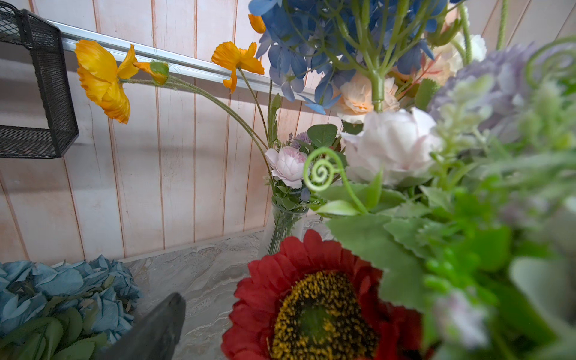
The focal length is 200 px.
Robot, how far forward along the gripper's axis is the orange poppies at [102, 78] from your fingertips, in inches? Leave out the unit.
5.6
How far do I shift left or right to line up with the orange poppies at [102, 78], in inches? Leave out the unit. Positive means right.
-6.2
